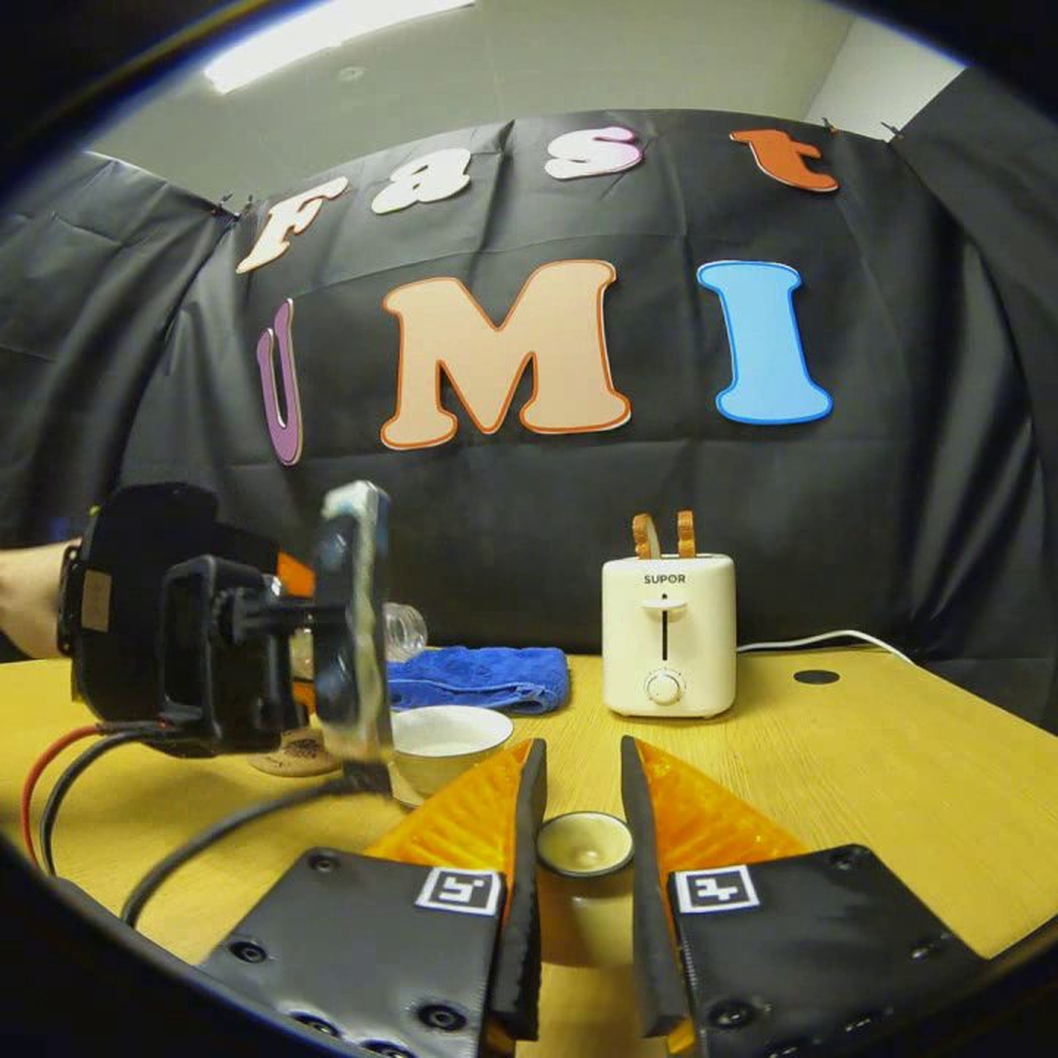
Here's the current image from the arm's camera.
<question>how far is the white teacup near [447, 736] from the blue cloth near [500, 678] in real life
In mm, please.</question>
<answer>Roughly 221 millimetres.</answer>
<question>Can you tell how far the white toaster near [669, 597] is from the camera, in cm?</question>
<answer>That's 40 centimetres.</answer>
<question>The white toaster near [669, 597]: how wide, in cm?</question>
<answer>About 12 centimetres across.</answer>
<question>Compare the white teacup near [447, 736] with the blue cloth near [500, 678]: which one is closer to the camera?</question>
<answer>It looks like the white teacup is nearer.</answer>
